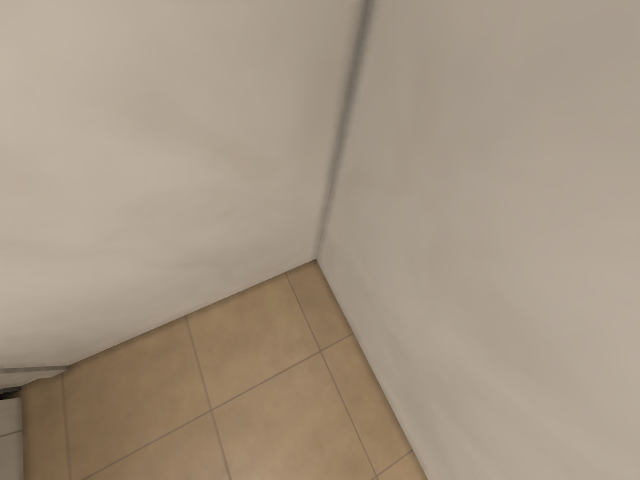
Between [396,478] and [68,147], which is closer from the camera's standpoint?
[68,147]

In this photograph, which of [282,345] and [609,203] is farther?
[282,345]

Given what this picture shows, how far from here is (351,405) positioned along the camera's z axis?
1.275m

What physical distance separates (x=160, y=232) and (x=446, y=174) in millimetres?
730

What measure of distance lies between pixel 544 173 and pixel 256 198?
2.184 feet

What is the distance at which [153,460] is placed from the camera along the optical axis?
1120 mm

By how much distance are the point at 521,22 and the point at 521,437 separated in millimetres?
691

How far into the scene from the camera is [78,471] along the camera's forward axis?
1084mm

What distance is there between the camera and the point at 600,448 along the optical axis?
0.355m

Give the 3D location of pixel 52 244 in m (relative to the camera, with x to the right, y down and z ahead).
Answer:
(-0.615, 0.010, 0.569)

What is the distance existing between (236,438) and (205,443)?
5.55 inches

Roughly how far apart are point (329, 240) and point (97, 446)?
1412 mm

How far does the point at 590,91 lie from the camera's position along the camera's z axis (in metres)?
0.234

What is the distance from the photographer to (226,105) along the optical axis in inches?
18.73

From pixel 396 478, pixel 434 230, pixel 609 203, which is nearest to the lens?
pixel 609 203

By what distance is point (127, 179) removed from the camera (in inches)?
20.25

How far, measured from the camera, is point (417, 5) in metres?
0.355

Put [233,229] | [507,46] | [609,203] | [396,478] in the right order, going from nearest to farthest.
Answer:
[609,203] → [507,46] → [233,229] → [396,478]

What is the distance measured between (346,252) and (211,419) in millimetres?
1053

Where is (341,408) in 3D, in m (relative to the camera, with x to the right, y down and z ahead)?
(0.110, 0.863, 1.266)

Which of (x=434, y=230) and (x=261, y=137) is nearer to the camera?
(x=434, y=230)

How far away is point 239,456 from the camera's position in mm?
1152

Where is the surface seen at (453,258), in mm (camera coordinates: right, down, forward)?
(258, 36, 478)
